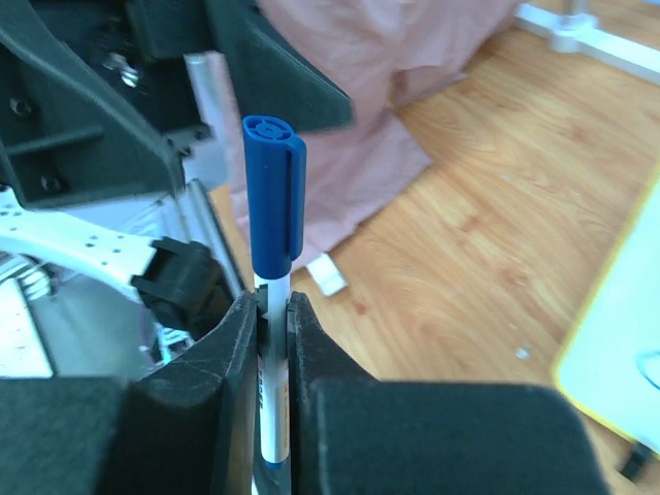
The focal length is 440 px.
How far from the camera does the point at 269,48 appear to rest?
0.685ft

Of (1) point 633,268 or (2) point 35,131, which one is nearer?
(2) point 35,131

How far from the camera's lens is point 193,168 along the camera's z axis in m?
0.755

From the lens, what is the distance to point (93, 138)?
14.7 cm

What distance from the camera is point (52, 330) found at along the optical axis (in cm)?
66.3

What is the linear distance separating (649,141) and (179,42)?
0.548 m

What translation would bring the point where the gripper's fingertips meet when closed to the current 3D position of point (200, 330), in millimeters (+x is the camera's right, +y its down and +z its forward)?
(-133, 78, 359)

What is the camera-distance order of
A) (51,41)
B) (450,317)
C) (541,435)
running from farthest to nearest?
(450,317) > (51,41) > (541,435)

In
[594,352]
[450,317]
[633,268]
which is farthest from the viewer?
[450,317]

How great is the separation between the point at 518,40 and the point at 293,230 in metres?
0.747

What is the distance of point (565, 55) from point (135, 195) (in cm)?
70.7

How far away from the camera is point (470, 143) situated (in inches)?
24.45

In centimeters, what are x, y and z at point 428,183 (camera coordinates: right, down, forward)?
(12.9, -8.6, 60.3)

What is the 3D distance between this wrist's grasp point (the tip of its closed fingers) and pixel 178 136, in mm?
129

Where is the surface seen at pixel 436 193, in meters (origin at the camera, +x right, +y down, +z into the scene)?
(0.137, -0.071, 0.590)

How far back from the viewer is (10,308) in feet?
2.343

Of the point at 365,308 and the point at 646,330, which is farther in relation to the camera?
the point at 365,308

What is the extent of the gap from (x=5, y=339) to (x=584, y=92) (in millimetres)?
933

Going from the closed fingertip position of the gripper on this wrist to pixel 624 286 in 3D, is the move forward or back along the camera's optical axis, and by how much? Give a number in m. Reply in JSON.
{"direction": "forward", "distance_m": 0.189}

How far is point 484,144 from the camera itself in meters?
0.613

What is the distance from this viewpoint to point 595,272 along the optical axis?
0.468 meters

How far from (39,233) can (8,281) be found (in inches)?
16.60

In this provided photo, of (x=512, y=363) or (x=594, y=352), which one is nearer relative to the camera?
(x=594, y=352)

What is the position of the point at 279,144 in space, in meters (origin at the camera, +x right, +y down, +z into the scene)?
(-0.011, -0.023, 0.097)

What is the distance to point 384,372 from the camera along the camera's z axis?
472 mm

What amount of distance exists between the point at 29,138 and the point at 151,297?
1.013 ft

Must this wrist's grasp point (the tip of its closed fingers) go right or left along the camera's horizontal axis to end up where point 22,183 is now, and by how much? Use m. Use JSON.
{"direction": "left", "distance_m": 0.099}
